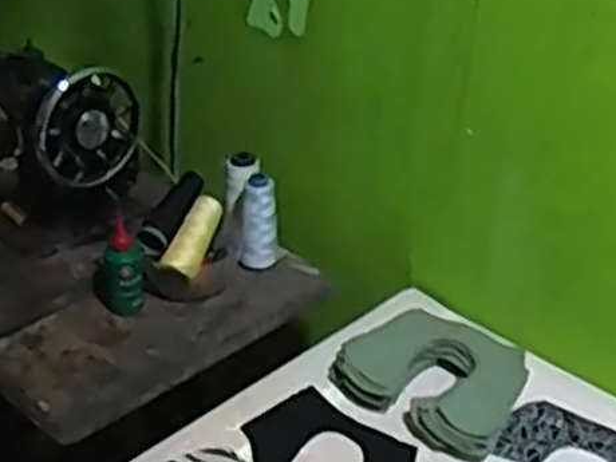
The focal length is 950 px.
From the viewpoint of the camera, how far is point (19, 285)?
40.88 inches

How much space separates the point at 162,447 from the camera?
2.755 ft

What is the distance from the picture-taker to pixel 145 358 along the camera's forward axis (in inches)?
38.05

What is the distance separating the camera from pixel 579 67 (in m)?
0.851

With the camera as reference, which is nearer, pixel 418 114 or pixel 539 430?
pixel 539 430

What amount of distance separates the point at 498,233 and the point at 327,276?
8.03 inches

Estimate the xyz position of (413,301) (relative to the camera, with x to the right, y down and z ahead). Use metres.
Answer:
(0.108, 0.076, 1.017)

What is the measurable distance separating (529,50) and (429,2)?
0.118 m

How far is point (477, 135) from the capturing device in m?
0.939

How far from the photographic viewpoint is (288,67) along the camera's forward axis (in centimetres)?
109.8

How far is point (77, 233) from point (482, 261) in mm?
468

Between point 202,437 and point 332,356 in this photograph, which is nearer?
point 202,437

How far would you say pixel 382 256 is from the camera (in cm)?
105.7

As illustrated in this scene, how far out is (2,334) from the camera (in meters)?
0.982

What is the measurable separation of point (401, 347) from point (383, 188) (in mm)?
184

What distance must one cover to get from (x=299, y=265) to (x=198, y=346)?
0.546ft

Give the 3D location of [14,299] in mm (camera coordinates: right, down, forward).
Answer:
(-324, 75, 1023)

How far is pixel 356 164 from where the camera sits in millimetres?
1065

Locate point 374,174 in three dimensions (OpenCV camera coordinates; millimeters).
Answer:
(69, -59, 1047)

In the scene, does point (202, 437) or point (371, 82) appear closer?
point (202, 437)

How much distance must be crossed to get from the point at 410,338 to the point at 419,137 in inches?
7.92
